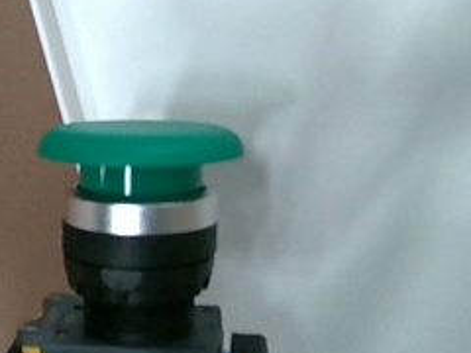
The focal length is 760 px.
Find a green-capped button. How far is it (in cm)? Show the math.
Pixel: (134, 159)
Edge pixels: (50, 160), (230, 160)
Apparent size = 230 - 50 = 180 px
Real size: about 3.5 cm
Distance = focal length * real size / apparent size = 760 * 3.5 / 180 = 14.8 cm
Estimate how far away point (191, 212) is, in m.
0.14
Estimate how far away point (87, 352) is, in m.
0.14
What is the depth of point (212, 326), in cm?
14.9
